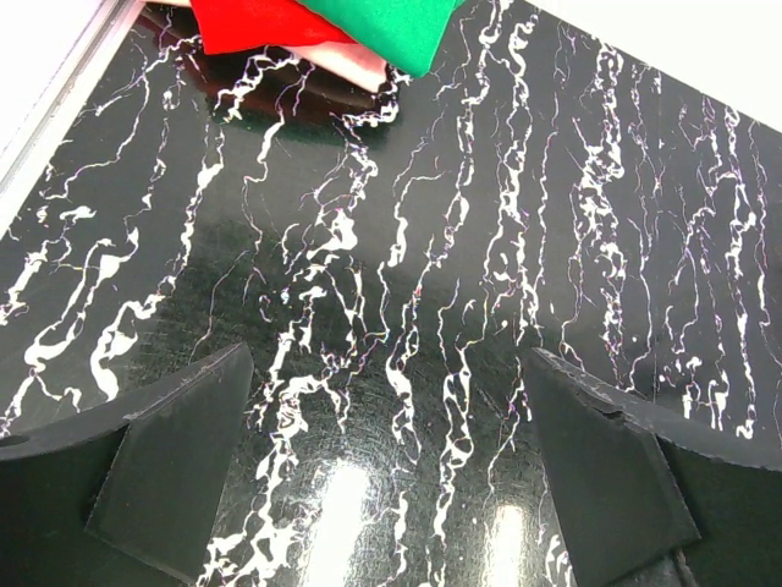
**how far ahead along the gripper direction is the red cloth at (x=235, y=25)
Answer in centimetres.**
approximately 36.0 centimetres

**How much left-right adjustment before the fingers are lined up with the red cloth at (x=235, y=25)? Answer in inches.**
left by 5.4 inches

